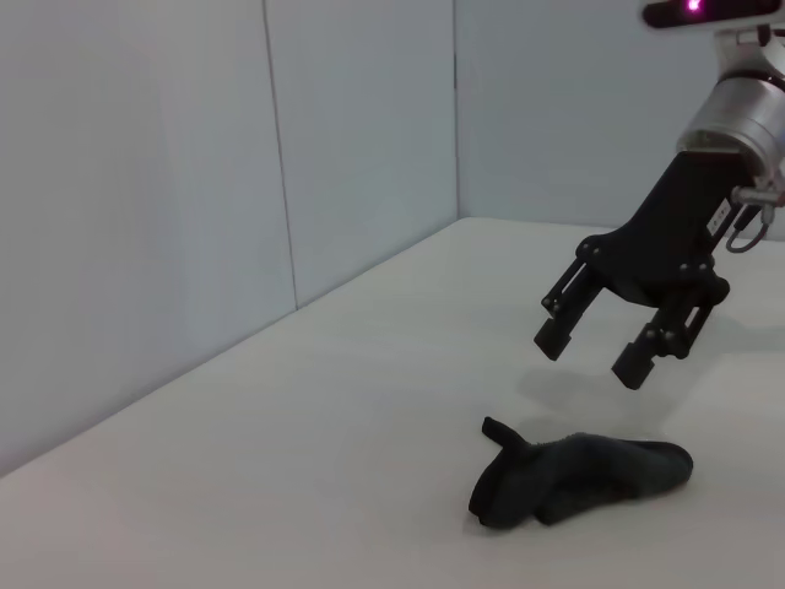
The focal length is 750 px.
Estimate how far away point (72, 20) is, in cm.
51.1
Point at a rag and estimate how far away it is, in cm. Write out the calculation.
Position in the image: (577, 476)
Edge pixels: (483, 472), (655, 496)
Span in pixels = sqrt((655 - 483)**2 + (496 - 472)**2) = 174 px
True span ~ 10.9 cm
Depth = focal length * true span / span in pixels = 750 * 10.9 / 174 = 47.0 cm
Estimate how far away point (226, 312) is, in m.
0.683
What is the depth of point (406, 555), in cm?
41.7
